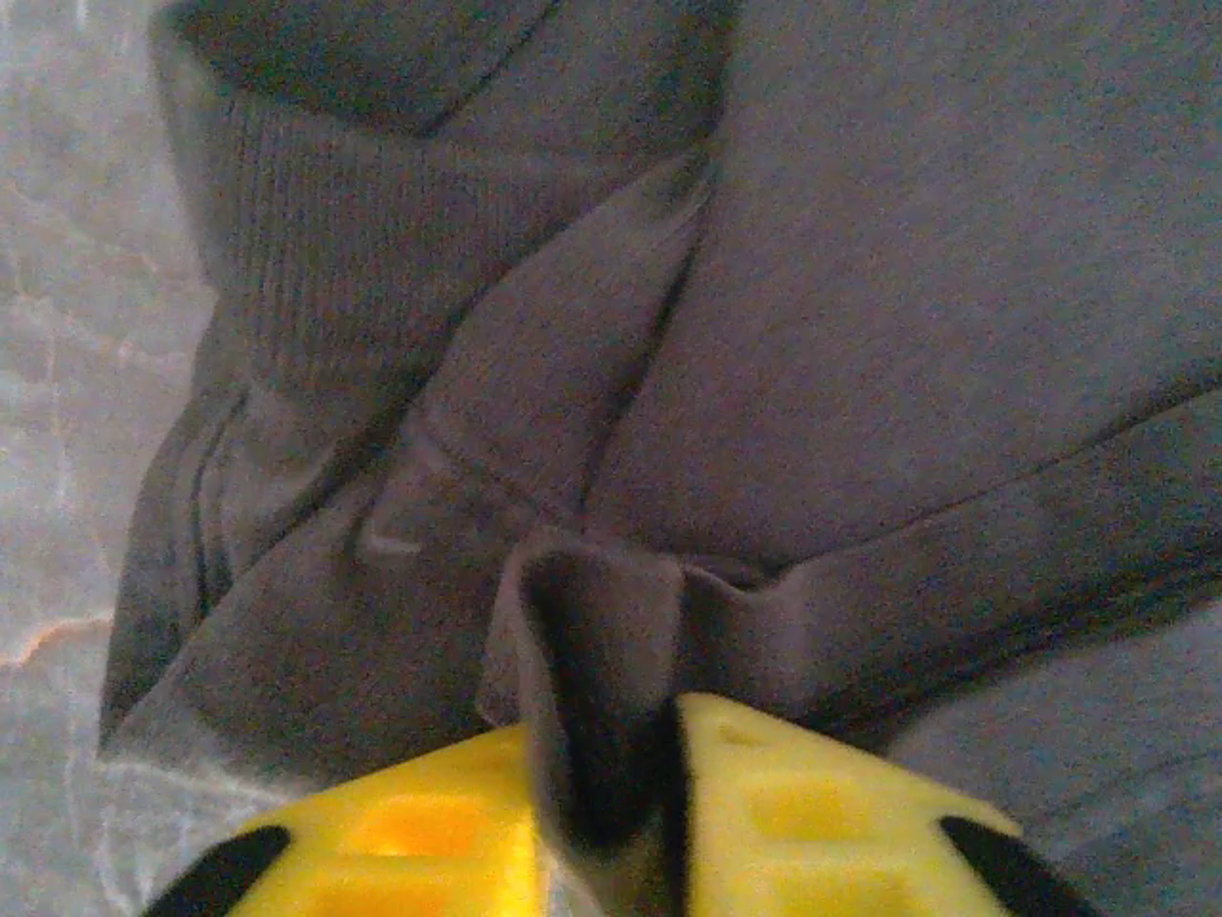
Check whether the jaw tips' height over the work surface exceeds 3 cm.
No.
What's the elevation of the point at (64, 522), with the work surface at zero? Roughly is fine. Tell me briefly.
Relative to the work surface, the height of the point at (64, 522) is 0 cm.
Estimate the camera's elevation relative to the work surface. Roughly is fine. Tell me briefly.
The camera is 10 cm above the work surface.
